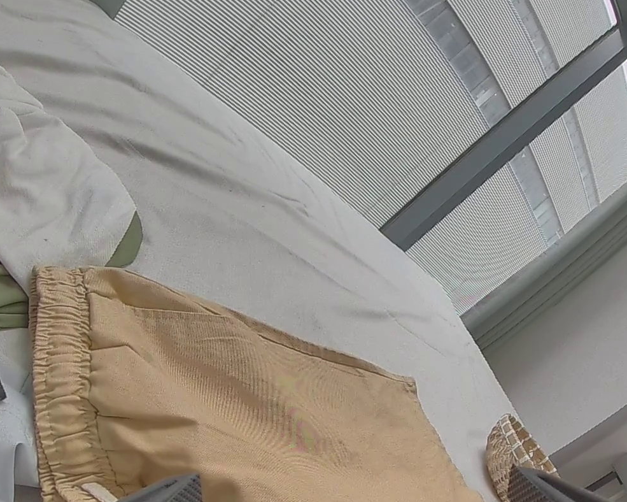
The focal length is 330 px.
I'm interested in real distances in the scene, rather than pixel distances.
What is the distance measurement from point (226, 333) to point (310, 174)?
0.94 m

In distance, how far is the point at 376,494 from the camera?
0.743 ft

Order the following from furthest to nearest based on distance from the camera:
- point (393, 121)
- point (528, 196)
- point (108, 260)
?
1. point (528, 196)
2. point (393, 121)
3. point (108, 260)

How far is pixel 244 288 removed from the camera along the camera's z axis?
1.170 ft

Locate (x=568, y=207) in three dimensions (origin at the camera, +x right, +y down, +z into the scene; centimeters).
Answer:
(135.1, -28.6, 148.4)

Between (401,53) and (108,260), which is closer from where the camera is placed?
(108,260)

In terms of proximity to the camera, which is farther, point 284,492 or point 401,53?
point 401,53

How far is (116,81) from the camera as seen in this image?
48.5 centimetres

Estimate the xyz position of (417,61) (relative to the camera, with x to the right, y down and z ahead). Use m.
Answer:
(0.358, -0.703, 1.111)

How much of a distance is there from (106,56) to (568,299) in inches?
92.27

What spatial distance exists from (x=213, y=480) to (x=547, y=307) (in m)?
2.19

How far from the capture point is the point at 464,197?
135.7 centimetres

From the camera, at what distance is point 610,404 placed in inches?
48.58

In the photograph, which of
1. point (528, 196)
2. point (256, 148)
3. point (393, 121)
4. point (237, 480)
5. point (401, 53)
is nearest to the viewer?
point (237, 480)

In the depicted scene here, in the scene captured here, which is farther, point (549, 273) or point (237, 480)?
point (549, 273)

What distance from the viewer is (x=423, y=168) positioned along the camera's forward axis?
54.39 inches

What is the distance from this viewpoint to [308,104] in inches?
44.98

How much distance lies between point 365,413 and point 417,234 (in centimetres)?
117.8

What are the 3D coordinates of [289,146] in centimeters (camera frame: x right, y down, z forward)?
(-8.9, -38.2, 121.3)

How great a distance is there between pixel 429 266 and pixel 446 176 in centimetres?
43.8

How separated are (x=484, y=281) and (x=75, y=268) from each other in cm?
185.6

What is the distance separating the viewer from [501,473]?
1.285 ft

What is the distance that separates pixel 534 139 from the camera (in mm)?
1256
